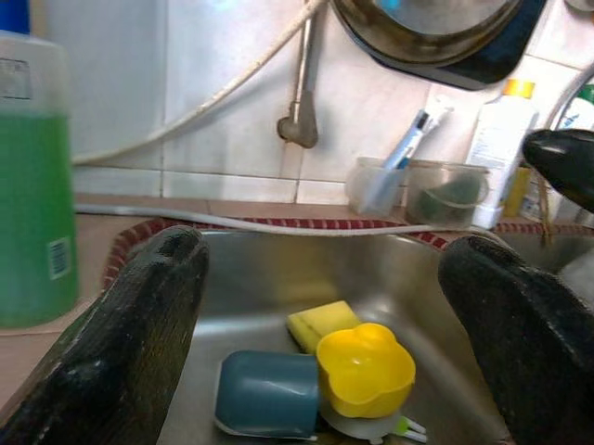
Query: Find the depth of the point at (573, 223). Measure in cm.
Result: 73.6 centimetres
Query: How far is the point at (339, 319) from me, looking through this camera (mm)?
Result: 517 millimetres
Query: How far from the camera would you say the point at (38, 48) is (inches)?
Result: 7.9 inches
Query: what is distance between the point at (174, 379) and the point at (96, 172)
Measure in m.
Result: 0.447 metres
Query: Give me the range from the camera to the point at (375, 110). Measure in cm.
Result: 55.5 centimetres
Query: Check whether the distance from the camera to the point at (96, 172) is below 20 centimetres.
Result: no
